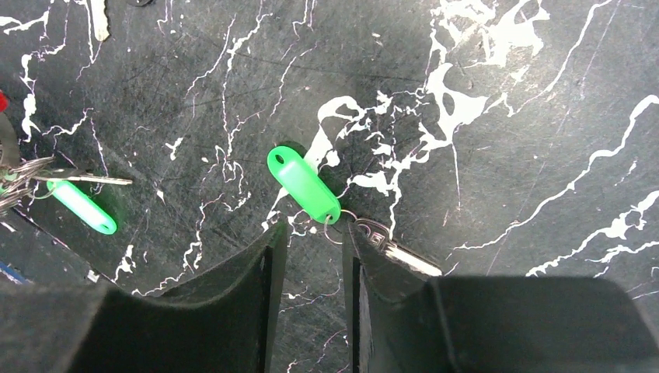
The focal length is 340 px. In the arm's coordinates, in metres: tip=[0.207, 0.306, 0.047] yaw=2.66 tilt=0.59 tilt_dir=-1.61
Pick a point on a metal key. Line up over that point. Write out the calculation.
Metal key: at (61, 174)
Spot straight below the gripper: (325, 211)
Error right in the picture: about -0.170 m
Error up in the picture: about 0.007 m
Picture right, in the arm's axes = (cos(yaw), sin(yaw)) = (cos(2.66), sin(2.66)) = (-0.886, 0.463)
Picture up, in the arm's axes = (-sin(yaw), cos(yaw)) = (-0.463, -0.886)
Move = error right * picture right + error up * picture up = -0.170 * (-0.886, 0.463) + 0.007 * (-0.463, -0.886) = (0.147, -0.085) m
New position = tip + move = (0.207, 0.306) + (0.147, -0.085) = (0.354, 0.221) m
Distance to move = sqrt(0.147^2 + (-0.085)^2) = 0.170 m
Lined up before the move (within 0.02 m)? 0.170 >= 0.02, so no
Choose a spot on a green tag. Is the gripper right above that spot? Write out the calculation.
Green tag: at (291, 171)
Spot straight below the gripper: (325, 211)
Error right in the picture: about -0.016 m
Error up in the picture: about 0.021 m
Picture right, in the arm's axes = (cos(yaw), sin(yaw)) = (cos(2.66), sin(2.66)) = (-0.886, 0.463)
Picture up, in the arm's axes = (-sin(yaw), cos(yaw)) = (-0.463, -0.886)
Move = error right * picture right + error up * picture up = -0.016 * (-0.886, 0.463) + 0.021 * (-0.463, -0.886) = (0.004, -0.026) m
New position = tip + move = (0.207, 0.306) + (0.004, -0.026) = (0.211, 0.280) m
Distance to move = sqrt(0.004^2 + (-0.026)^2) = 0.026 m
Lined up (within 0.02 m)? 0.026 >= 0.02, so no
